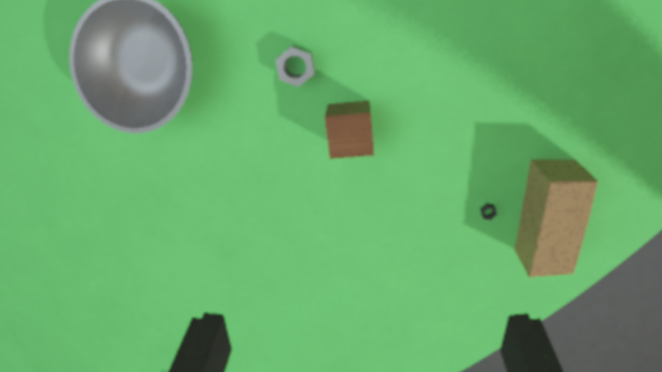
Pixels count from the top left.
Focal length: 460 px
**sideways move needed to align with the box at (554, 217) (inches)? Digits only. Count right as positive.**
+4.3

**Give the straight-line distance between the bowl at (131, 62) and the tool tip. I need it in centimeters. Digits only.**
21.5

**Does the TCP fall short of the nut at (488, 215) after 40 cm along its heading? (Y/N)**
N

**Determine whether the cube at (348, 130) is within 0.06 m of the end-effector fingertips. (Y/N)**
N

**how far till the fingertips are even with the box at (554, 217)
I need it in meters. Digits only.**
0.128

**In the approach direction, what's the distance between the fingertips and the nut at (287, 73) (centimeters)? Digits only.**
15.4

